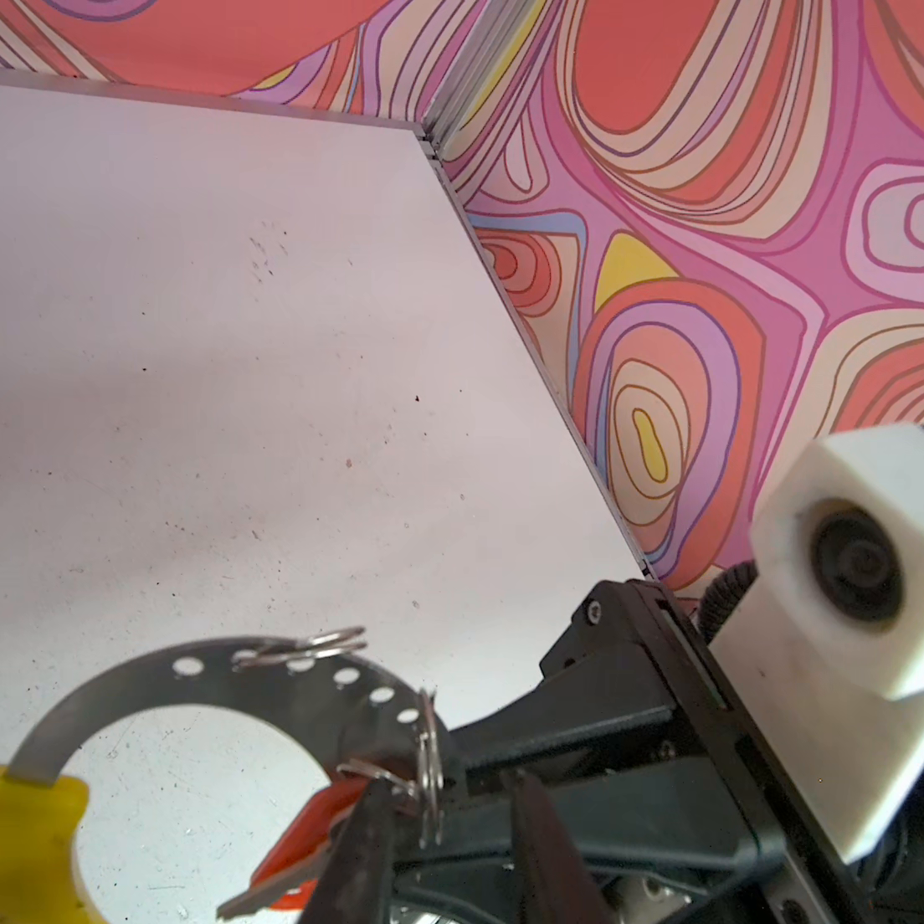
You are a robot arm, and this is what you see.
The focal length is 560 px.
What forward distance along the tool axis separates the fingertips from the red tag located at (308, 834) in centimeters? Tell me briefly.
Estimated 0.7 centimetres.
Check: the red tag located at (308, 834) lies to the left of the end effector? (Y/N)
Y
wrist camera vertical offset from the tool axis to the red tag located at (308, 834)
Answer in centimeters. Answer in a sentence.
Move 1.4 centimetres down.
